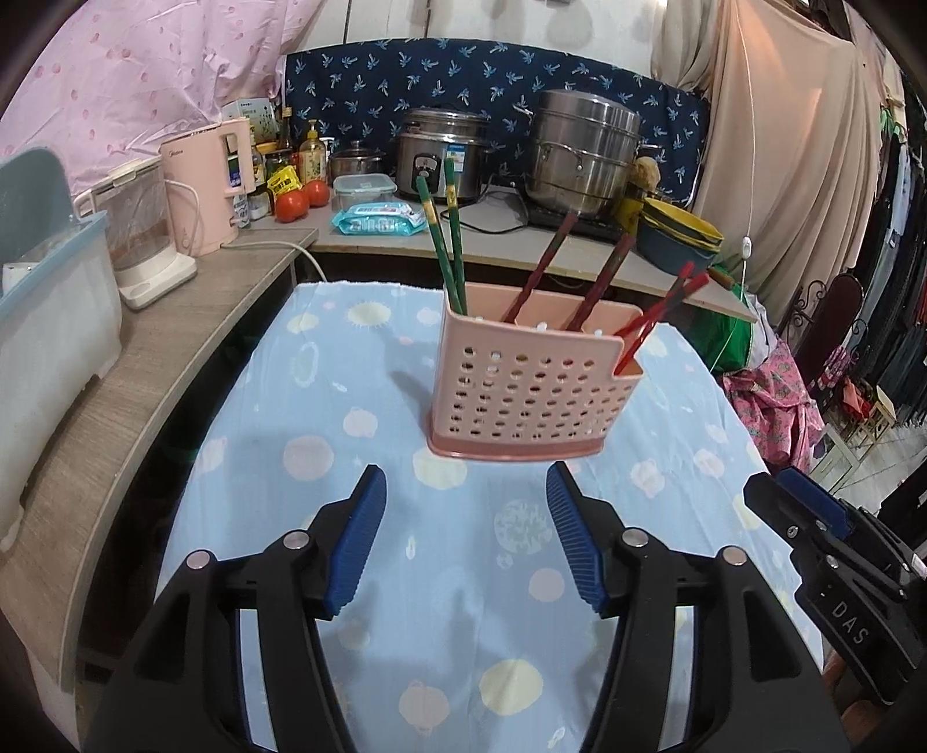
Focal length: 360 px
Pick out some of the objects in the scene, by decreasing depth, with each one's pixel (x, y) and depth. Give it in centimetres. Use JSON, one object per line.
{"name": "stainless steel steamer pot", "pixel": [358, 158], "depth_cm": 88.8}
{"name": "red tomato", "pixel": [317, 192], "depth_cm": 76.3}
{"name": "silver rice cooker", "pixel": [426, 136], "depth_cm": 73.7}
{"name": "clear plastic container", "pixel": [349, 191], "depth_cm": 70.8}
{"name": "red tomato", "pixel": [292, 205], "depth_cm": 68.5}
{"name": "stainless steel steamer pot", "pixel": [583, 147], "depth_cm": 67.3}
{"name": "blue wet wipes pack", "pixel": [394, 218], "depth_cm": 65.6}
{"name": "pink electric kettle", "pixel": [205, 168], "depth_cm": 41.8}
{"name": "pink plastic basket", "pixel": [530, 389], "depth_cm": 28.3}
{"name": "red chopstick", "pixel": [620, 252], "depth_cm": 27.8}
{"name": "red chopstick", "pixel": [570, 220], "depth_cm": 26.7}
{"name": "green chopstick", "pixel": [439, 243], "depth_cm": 25.5}
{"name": "green chopstick", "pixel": [451, 197], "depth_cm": 23.9}
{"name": "red chopstick", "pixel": [656, 312], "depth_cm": 23.0}

